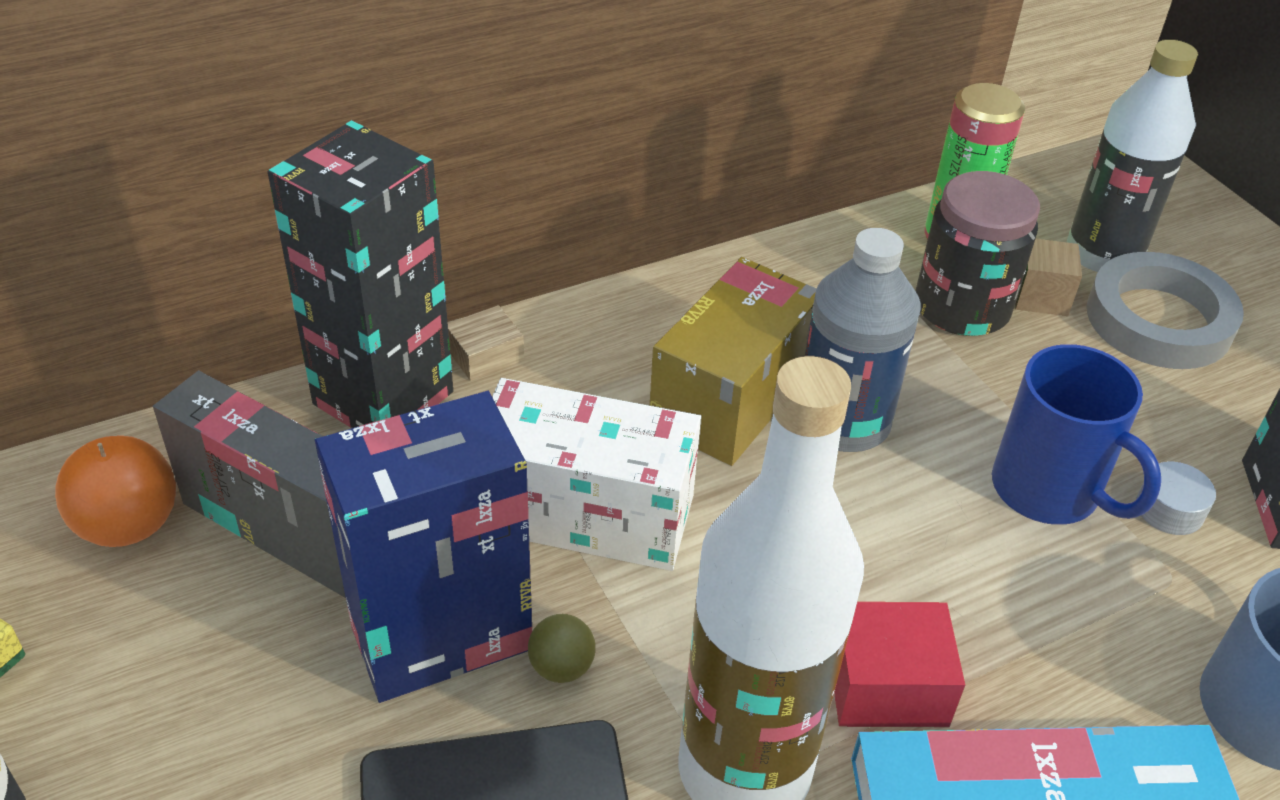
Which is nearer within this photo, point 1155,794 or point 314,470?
point 1155,794

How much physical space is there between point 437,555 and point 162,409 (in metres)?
0.22

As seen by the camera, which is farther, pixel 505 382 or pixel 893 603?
pixel 505 382

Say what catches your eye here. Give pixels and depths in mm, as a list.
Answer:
- box (250, 473): 787 mm

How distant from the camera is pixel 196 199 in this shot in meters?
1.08

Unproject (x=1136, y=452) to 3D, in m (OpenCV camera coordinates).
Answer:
(0.309, 0.033, 0.823)

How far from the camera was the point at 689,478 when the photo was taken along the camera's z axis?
0.84 metres

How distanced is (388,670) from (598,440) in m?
0.19

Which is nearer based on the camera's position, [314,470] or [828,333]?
[314,470]

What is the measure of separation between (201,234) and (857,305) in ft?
1.87

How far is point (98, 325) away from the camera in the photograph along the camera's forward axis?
1113 millimetres

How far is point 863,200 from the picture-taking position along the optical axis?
1454 millimetres

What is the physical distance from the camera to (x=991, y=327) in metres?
1.01

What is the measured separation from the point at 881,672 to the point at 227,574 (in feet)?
1.33

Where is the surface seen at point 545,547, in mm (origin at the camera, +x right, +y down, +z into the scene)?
(-61, 95, 855)

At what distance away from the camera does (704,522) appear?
87.5cm

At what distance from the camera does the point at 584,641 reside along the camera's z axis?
76.4 cm

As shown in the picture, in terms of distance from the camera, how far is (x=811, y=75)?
1297mm
